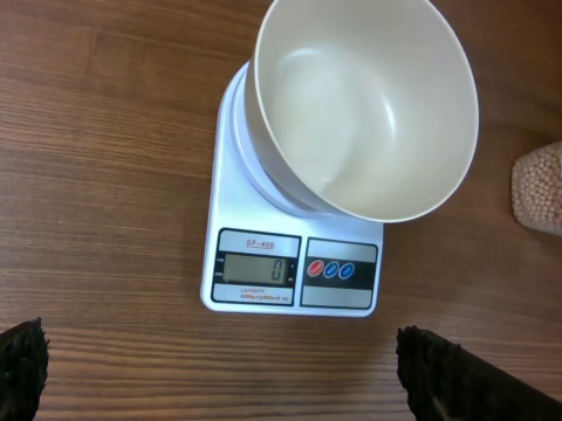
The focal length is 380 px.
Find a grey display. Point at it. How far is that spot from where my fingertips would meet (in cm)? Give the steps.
Where the fingertips would meet: at (228, 345), depth ≈ 9.5 cm
Grey display: at (247, 268), depth ≈ 28.6 cm
Ahead = object depth − fingertip depth = 28.6 − 9.5 = 19.1 cm
Right of the fingertips ≈ 1.3 cm
Down from the fingertips ≈ 0.9 cm
Straight-line distance = √(ahead² + right² + down²) = √(19.1² + 1.3² + 0.9²) = 19.2 cm
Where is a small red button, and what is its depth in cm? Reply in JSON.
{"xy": [317, 264], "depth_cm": 30.3}
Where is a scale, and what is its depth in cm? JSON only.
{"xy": [292, 255], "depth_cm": 29.6}
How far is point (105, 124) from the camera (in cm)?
28.5
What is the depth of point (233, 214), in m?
0.283
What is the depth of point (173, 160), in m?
0.297
